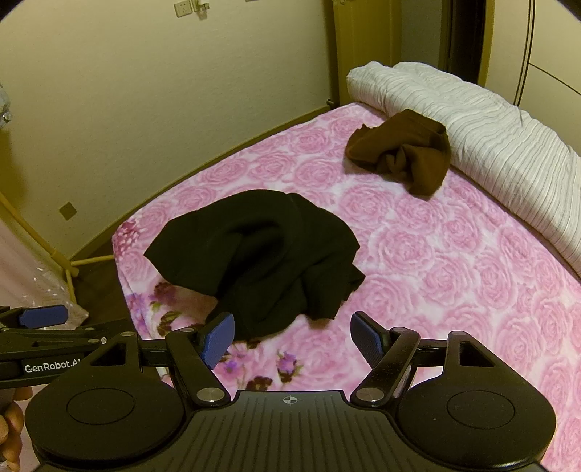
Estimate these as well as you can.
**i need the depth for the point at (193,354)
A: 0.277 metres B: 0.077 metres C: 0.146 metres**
B

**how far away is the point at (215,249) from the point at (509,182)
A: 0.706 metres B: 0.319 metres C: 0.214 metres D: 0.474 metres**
A

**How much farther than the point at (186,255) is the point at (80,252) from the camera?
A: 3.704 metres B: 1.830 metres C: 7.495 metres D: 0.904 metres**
D

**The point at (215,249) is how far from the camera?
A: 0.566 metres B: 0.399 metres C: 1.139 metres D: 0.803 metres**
B

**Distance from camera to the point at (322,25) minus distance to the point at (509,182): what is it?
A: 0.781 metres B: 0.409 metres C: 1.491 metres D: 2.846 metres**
A

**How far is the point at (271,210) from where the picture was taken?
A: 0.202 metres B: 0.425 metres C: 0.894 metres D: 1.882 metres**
B

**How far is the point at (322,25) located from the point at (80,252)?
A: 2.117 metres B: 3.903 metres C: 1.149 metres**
A

